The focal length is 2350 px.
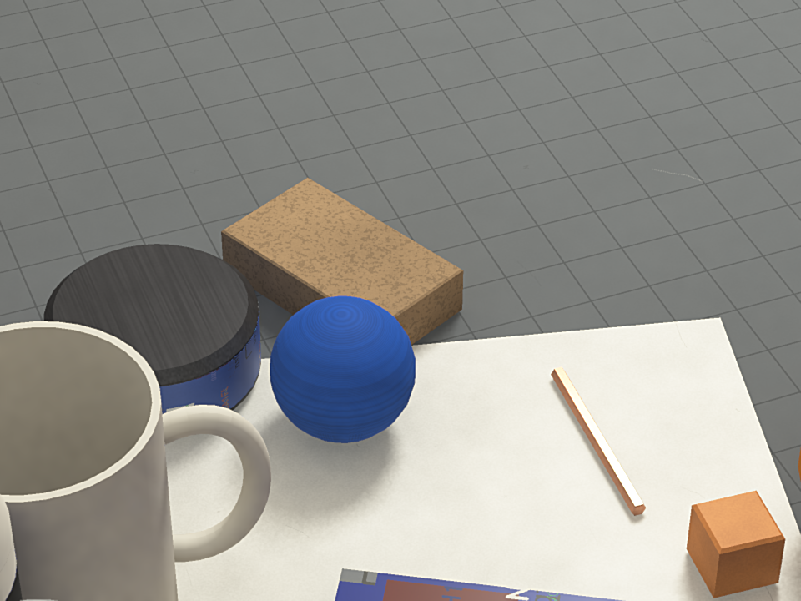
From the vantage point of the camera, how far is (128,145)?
1067mm

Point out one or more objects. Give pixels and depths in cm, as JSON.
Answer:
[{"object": "cube", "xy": [735, 543], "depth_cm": 84.3}]

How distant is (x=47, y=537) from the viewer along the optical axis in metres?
0.760

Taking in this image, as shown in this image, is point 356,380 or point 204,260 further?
point 204,260

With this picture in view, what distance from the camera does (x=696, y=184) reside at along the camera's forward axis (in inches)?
41.19

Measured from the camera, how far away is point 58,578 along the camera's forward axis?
2.537ft

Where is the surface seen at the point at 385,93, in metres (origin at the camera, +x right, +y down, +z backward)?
(-0.007, -0.097, -1.098)

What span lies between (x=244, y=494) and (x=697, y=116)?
1.166 ft

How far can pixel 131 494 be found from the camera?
2.530 feet

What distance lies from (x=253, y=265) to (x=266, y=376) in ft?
0.182

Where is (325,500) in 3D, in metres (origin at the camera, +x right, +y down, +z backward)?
(-0.028, 0.076, -0.895)

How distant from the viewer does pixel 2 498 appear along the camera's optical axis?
724 millimetres

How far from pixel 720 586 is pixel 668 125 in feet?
0.961

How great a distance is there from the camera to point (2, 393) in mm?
828

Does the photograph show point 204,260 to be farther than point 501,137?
No

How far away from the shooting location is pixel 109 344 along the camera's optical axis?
80.8cm

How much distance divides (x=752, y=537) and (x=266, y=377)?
0.214 meters
